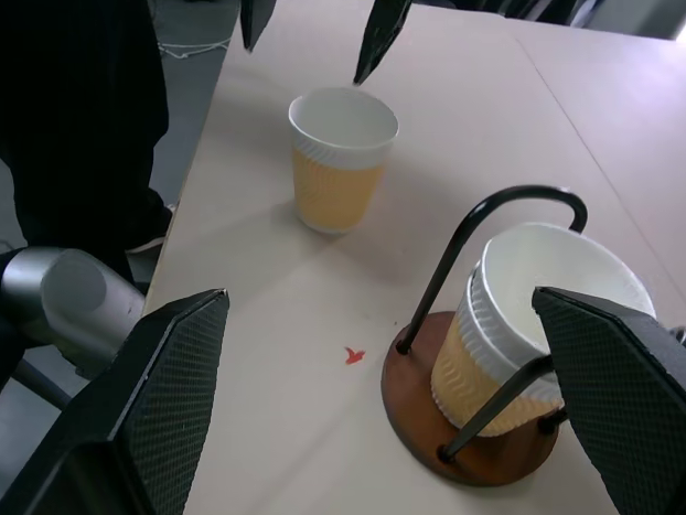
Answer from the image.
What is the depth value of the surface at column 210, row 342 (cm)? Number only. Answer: 8.9
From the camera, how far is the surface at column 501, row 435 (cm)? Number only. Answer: 23.9
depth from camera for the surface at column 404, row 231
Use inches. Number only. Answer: 13.6
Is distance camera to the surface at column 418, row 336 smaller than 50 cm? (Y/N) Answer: Y
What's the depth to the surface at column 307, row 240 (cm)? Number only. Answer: 32.5
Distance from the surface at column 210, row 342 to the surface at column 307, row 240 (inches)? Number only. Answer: 9.4
